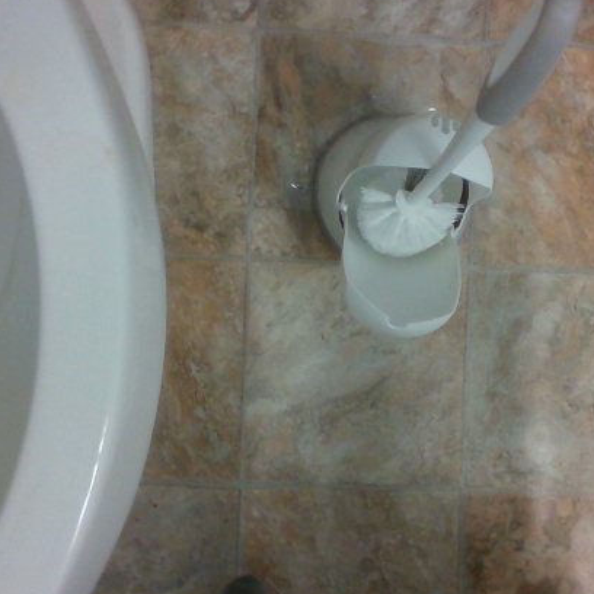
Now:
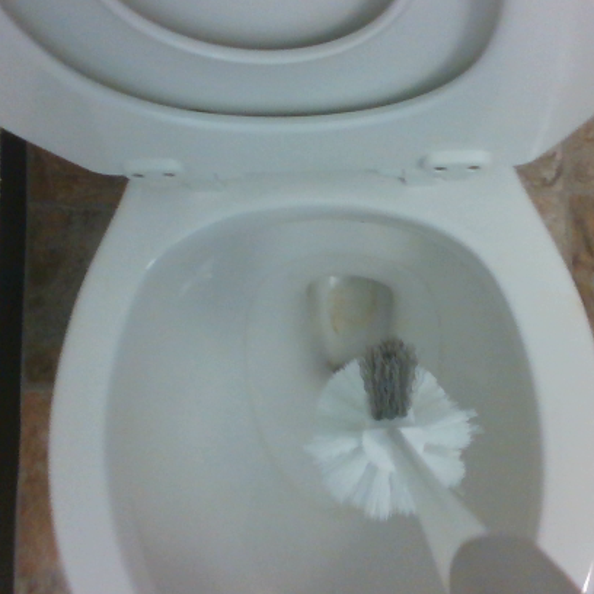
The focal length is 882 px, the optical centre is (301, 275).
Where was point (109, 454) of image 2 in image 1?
out of view
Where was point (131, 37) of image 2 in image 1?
out of view
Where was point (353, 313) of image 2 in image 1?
out of view
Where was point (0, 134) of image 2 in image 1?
out of view
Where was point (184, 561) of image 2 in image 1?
out of view
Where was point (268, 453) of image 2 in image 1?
out of view
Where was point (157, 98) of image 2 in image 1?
out of view
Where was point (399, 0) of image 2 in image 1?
out of view
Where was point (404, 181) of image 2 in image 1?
out of view
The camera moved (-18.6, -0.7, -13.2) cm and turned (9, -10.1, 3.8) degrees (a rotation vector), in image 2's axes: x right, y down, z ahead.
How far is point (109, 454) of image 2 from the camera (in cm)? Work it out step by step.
Match in image 1: out of view, so can't triangulate
Depth ≈ 57.9 cm
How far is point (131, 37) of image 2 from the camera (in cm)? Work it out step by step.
Match in image 1: out of view, so can't triangulate
Depth ≈ 41.7 cm
